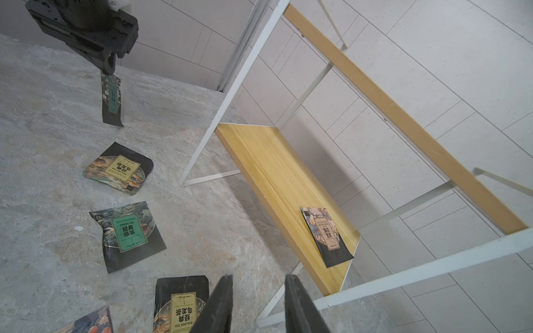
Distance from the claw tips to the teal tea bag at pixel <111, 100> is estimated at 43.0 cm.
Relative to the camera, the lone tea bag at pixel <327, 236> sits at a depth of 29.7 cm.
To be in line with the lone tea bag at pixel <327, 236>, the fingertips should slide 10.8 cm to the right.
